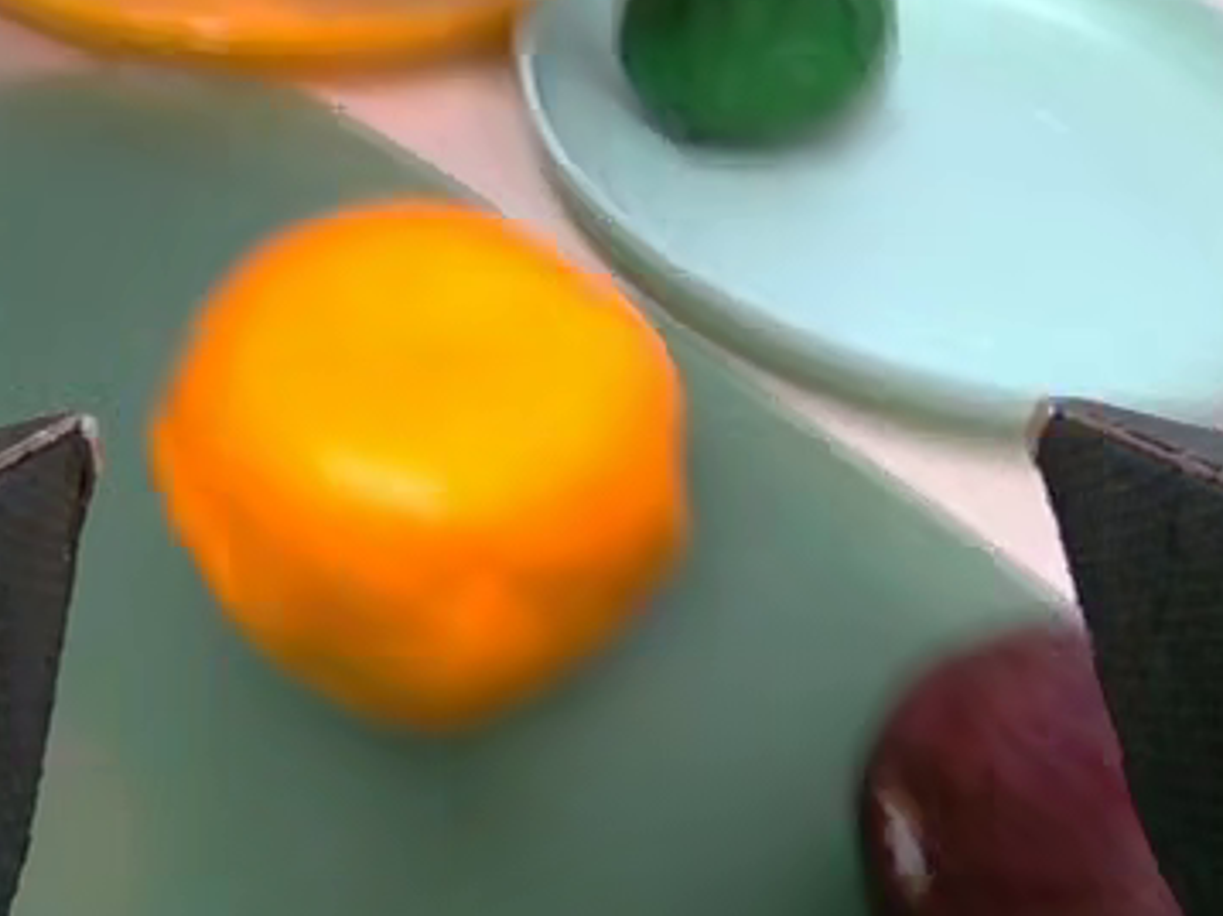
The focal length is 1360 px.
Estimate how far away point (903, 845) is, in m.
0.156
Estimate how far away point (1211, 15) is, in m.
0.332
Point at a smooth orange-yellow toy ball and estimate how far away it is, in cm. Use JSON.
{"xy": [421, 469], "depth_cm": 16.4}
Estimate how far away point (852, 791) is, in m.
0.190
